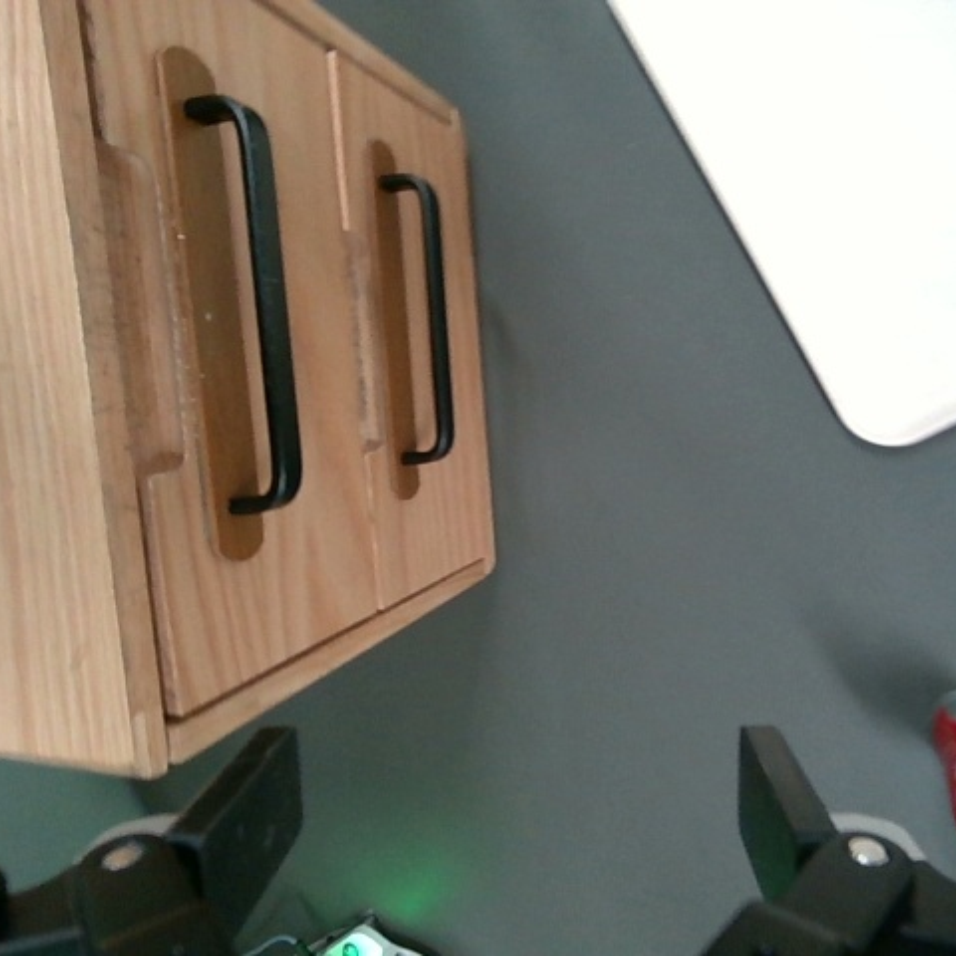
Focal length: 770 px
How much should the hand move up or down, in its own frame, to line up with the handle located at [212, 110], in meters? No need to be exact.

The TCP, moving up or down in the gripper's frame to center on the handle located at [212, 110], needs to go 0.18 m up.

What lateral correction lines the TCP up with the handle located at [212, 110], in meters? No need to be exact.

The off-center distance of the handle located at [212, 110] from the gripper centerline is 0.13 m to the left.

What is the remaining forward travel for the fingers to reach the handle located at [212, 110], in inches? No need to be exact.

Measured along the approach axis, the fingertips are short of the handle located at [212, 110] by 7 in.

